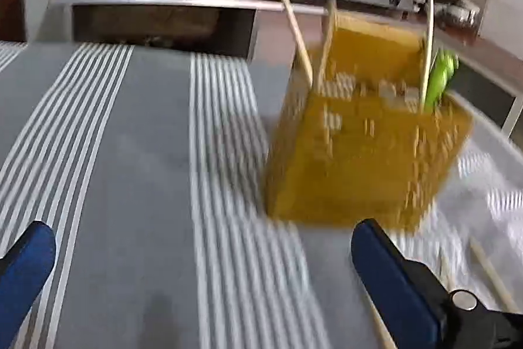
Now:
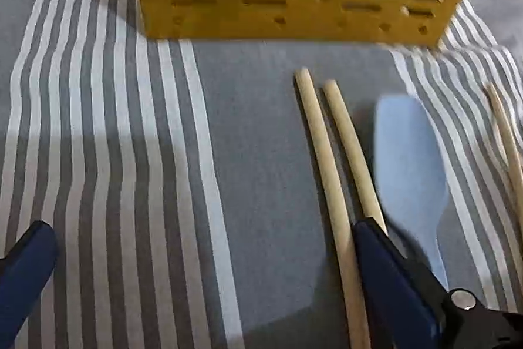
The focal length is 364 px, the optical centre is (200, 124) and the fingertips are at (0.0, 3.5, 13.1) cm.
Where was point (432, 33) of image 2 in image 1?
[411, 224]
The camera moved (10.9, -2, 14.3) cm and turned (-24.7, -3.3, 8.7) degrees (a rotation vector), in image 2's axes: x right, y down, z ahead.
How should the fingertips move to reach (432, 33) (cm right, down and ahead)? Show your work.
In image 1: (411, 224)
Lens distortion: too large to triangulate
Depth by eye ~ 14.8 cm
Right of the camera ~ 11.4 cm
Down from the camera ~ -4.4 cm
Offset = (right, down, depth) - fingertips = (11.4, -4.4, 14.8) - (0.0, 3.5, 13.1) = (11.4, -7.9, 1.7) cm
Between the fingers? no
